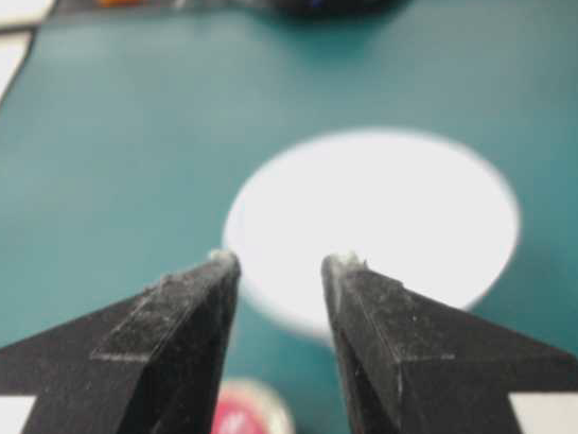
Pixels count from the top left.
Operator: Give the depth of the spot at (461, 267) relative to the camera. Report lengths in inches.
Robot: 15.9
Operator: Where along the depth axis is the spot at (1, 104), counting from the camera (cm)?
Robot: 66.1
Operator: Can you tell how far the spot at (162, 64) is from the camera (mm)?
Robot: 683
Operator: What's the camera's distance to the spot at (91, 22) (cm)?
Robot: 77.5
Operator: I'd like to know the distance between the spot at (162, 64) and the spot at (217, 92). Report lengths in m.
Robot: 0.088
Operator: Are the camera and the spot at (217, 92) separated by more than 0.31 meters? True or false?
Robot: true
